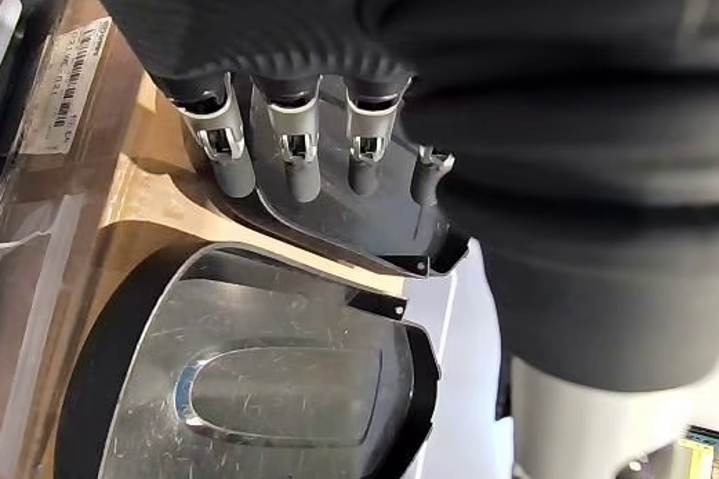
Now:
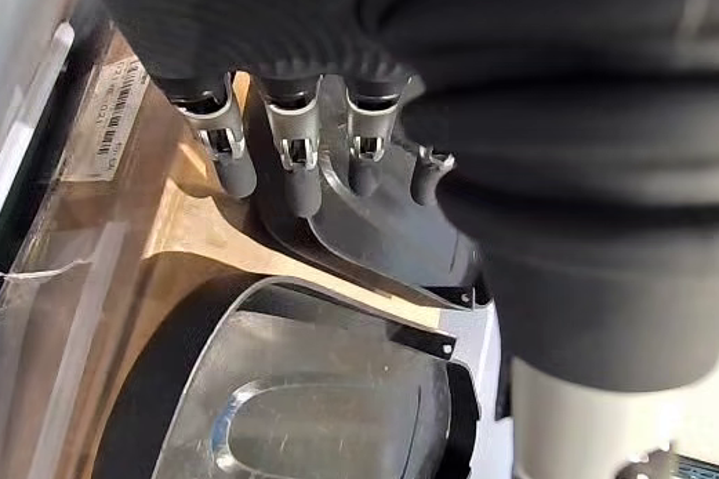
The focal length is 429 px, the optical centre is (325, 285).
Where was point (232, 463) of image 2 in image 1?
[196, 420]
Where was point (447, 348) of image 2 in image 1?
[399, 309]
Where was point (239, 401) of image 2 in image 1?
[200, 363]
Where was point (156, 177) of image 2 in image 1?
[110, 150]
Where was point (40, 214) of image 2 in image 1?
[0, 187]
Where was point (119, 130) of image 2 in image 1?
[74, 102]
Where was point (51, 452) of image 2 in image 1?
[20, 412]
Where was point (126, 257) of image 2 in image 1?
[83, 228]
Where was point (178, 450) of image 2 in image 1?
[142, 409]
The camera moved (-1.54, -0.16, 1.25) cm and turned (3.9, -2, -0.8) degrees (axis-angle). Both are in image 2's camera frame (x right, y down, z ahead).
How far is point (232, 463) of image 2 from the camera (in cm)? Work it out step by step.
In image 1: (196, 420)
Lens distortion: small
Corrected for the turn = (196, 420) rotated by (-3.9, 2, 0.8) degrees = (207, 450)
Disparity in x = 207 - 232 = -25 px
Pixels from centre = 207 - 325 = -118 px
Depth = (focal length * move right - pixels from centre * move ahead) / disparity = (429 * (-1.54) - (-118) * 1.25) / (-25) = (-660.66 - (-147.5)) / (-25) = -513.16 / (-25) = 20.5 cm
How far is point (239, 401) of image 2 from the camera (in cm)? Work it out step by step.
In image 1: (200, 363)
Lens distortion: small
Corrected for the turn = (200, 363) rotated by (-3.9, 2, 0.8) degrees = (213, 391)
Disparity in x = 213 - 239 = -26 px
Pixels from centre = 213 - 325 = -112 px
Depth = (focal length * move right - pixels from centre * move ahead) / disparity = (429 * (-1.54) - (-112) * 1.25) / (-26) = (-660.66 - (-140)) / (-26) = -520.66 / (-26) = 20.0 cm
